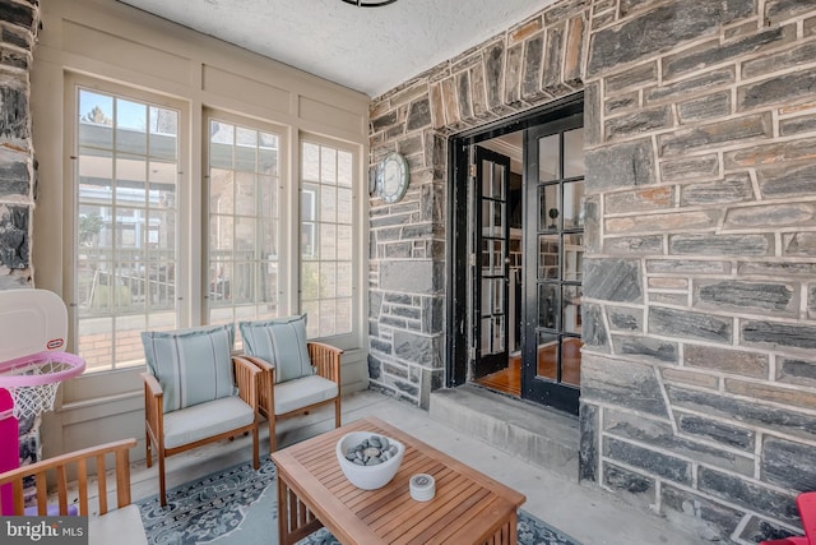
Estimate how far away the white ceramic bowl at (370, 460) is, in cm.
148.1
